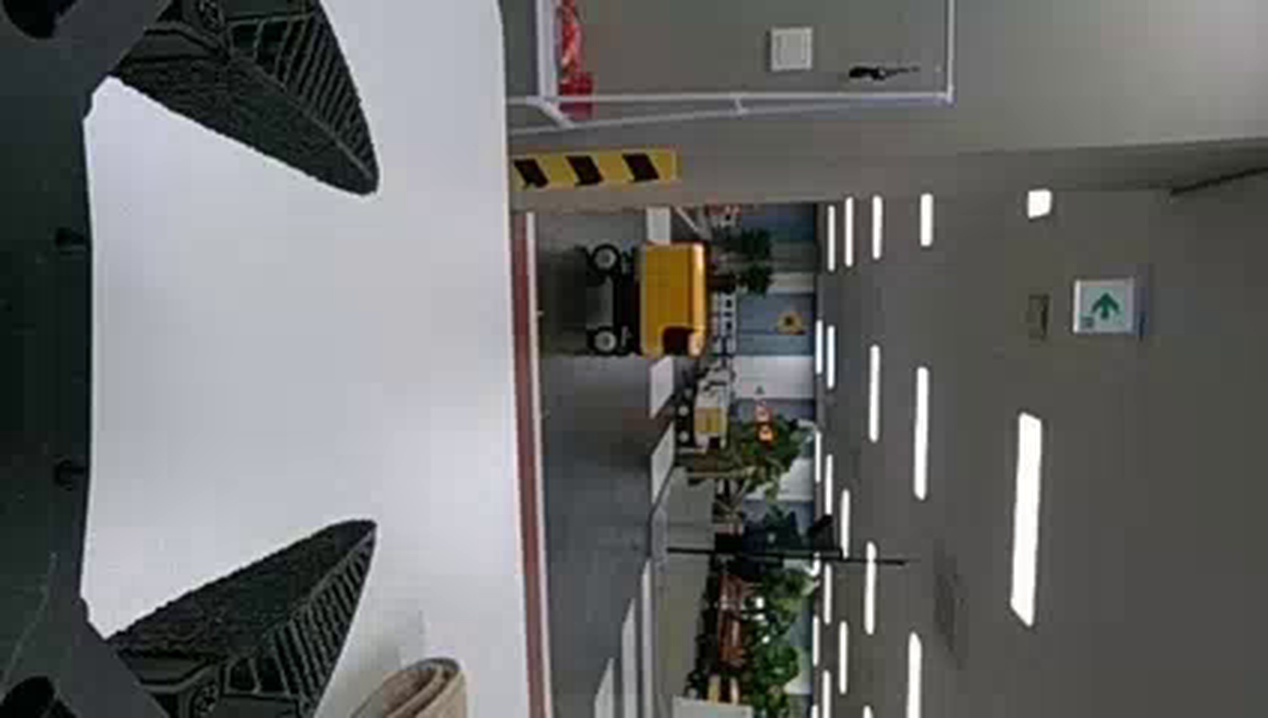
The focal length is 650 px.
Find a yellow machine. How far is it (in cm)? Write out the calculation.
Pixel: (659, 276)
Endpoints: (648, 246), (648, 354)
Size in the image = 354 - 246 = 108 px
Actual size ≈ 69.6 cm
Depth = focal length · actual size / size in the image = 650 · 69.6 / 108 = 418.9 cm
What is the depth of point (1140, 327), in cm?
276.7
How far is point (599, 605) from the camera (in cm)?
433.7
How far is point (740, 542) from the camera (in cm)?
841.5
